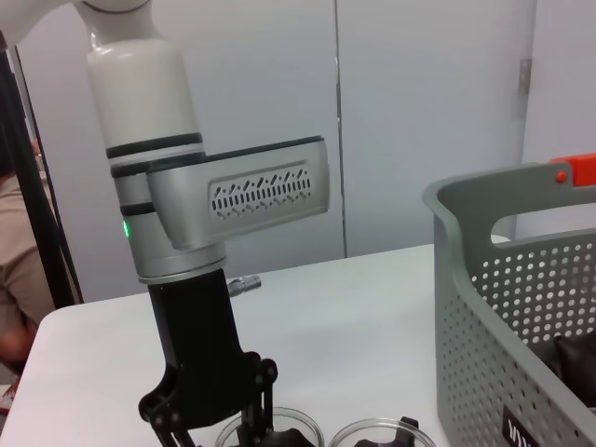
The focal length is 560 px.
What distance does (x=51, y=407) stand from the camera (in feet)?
1.65

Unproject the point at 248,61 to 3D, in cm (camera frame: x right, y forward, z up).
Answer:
(-6.7, 68.4, 19.9)

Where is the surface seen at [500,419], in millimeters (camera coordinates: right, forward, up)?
(110, 319, -108)

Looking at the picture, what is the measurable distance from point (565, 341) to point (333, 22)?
0.43 m

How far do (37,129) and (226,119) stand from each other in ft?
0.78

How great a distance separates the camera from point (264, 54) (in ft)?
2.23

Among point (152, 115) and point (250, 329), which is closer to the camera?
point (152, 115)

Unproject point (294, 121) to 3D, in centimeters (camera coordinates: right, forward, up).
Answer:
(-1.1, 72.1, 13.5)

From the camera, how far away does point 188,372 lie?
339 millimetres

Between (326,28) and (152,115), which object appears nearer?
(152,115)

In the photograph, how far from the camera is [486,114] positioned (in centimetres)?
73.1

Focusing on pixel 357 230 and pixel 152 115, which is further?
pixel 357 230

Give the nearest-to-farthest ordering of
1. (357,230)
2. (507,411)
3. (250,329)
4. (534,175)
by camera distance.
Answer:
(507,411) < (534,175) < (250,329) < (357,230)

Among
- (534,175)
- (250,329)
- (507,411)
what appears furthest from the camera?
(250,329)

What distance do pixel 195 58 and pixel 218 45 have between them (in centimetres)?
3.2

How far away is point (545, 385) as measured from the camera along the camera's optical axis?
257 mm

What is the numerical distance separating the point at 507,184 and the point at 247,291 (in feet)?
1.12

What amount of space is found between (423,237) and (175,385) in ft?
1.75

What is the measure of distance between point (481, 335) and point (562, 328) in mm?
191

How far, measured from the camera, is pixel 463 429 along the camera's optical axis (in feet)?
1.25

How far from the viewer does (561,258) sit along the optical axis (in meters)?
0.45

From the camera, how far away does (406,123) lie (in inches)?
28.86

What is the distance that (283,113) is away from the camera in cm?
71.6
